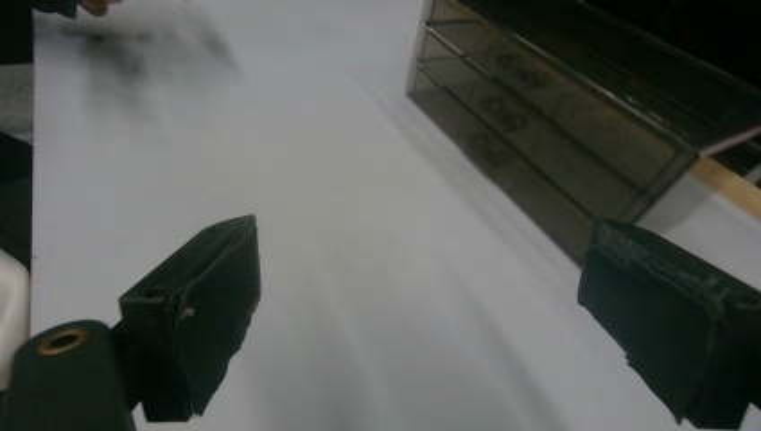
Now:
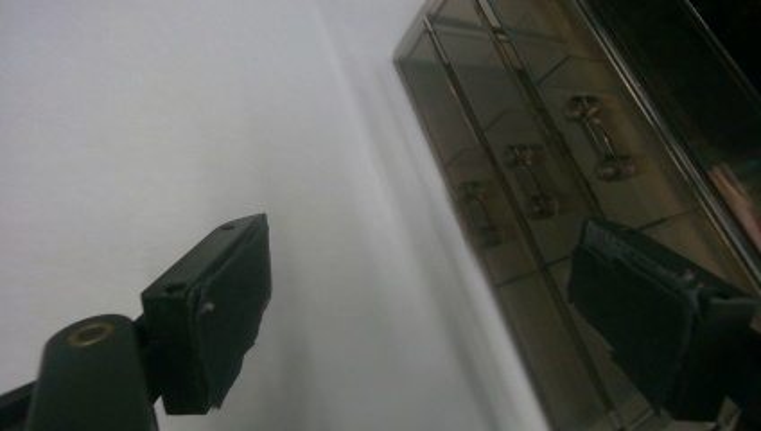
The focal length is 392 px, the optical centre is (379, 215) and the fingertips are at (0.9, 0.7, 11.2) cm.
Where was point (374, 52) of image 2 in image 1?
[394, 95]
